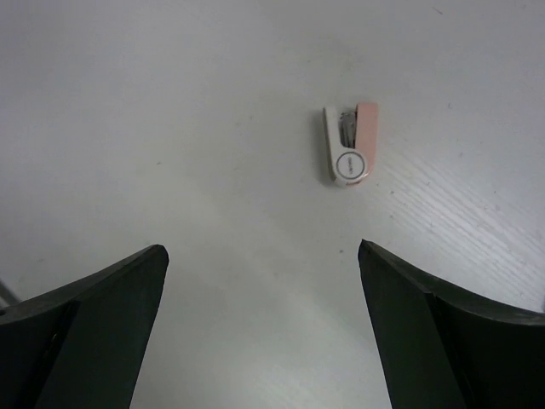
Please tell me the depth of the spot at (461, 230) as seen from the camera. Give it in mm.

approx. 268 millimetres

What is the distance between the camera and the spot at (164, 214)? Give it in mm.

approx. 293 millimetres

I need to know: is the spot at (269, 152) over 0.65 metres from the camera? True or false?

false

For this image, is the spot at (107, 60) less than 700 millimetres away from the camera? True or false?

true

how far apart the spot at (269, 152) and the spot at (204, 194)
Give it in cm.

approx. 6.6 centimetres

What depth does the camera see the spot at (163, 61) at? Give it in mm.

approx. 307 millimetres

